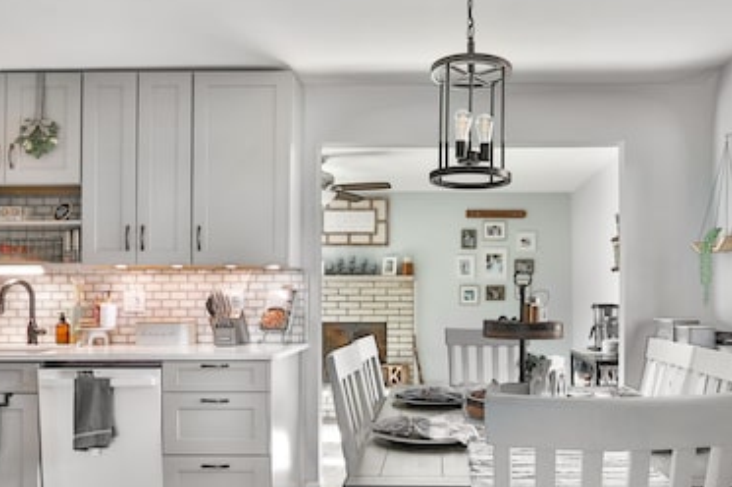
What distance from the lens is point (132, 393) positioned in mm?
3860

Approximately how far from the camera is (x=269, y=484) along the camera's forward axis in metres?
3.77

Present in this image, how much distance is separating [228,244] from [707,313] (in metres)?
2.82

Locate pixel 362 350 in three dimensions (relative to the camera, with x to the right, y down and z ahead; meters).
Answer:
(-0.01, 0.41, 2.82)

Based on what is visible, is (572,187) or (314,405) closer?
(314,405)

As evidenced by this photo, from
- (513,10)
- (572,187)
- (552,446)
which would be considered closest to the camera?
(552,446)

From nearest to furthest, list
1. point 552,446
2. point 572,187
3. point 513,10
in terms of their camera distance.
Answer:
point 552,446 < point 513,10 < point 572,187

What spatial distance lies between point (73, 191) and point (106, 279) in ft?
1.83

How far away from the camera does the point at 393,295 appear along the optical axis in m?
8.91

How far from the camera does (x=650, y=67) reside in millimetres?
4155

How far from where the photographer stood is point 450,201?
8.98 metres

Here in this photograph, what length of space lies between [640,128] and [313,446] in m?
2.77

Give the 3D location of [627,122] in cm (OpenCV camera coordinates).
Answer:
(158, -73, 445)

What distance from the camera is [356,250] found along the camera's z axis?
29.9 ft

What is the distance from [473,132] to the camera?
2558 mm

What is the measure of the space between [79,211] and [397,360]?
4.93 metres

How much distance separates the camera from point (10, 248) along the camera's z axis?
458 centimetres

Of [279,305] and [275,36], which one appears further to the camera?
[279,305]

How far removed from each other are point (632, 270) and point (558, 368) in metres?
2.28

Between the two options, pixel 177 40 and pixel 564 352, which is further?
pixel 564 352

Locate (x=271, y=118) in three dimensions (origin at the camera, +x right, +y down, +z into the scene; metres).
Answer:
(-0.52, -0.70, 4.34)

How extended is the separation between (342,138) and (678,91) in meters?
2.04

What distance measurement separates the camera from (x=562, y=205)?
29.1 ft
